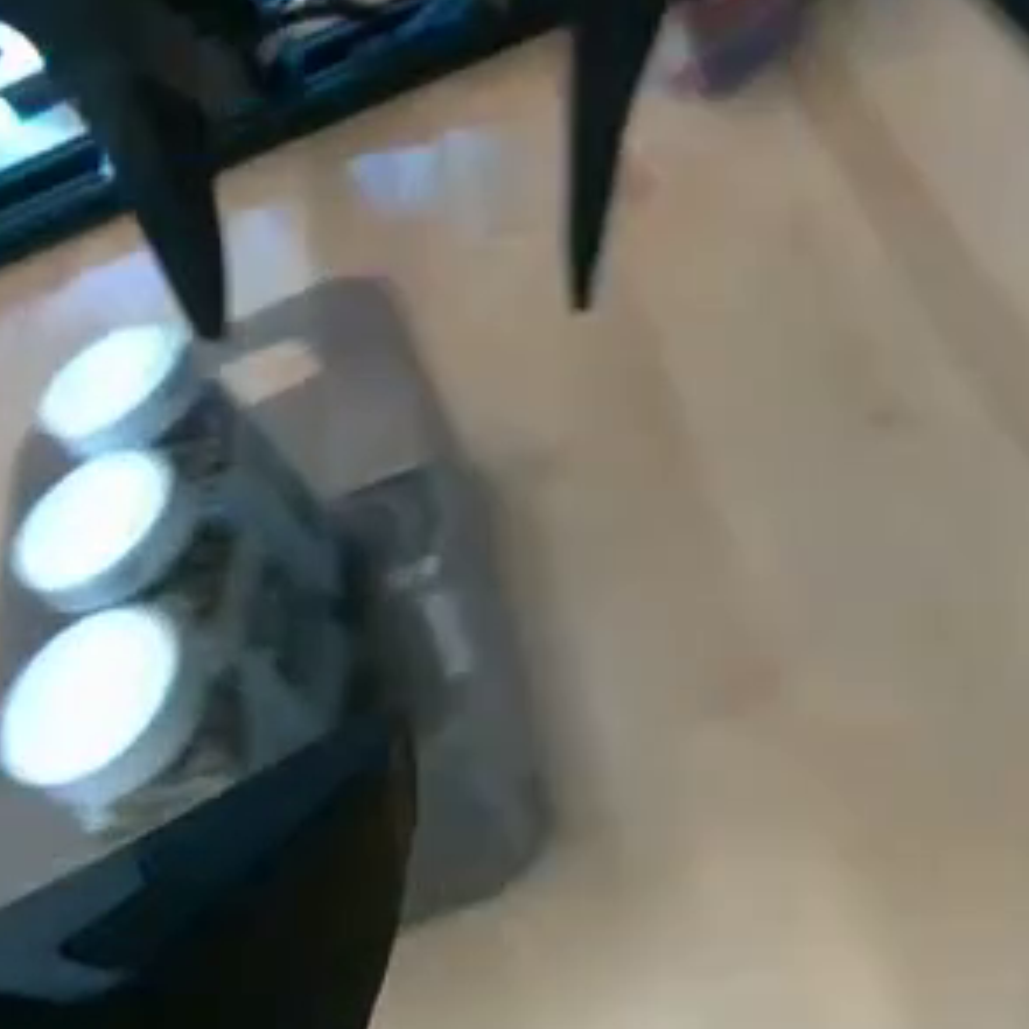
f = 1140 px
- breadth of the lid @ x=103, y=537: 4.4 cm
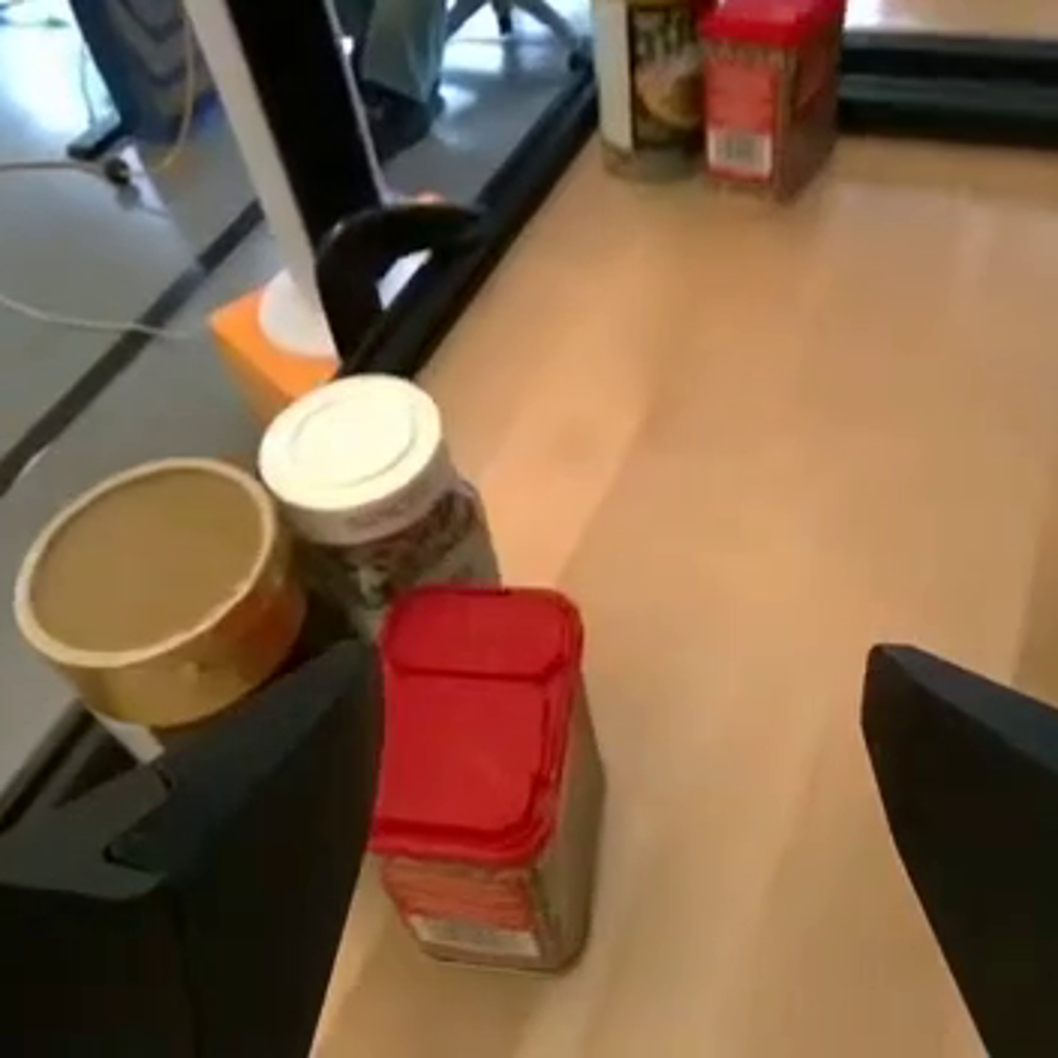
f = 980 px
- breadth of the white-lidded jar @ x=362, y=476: 3.8 cm
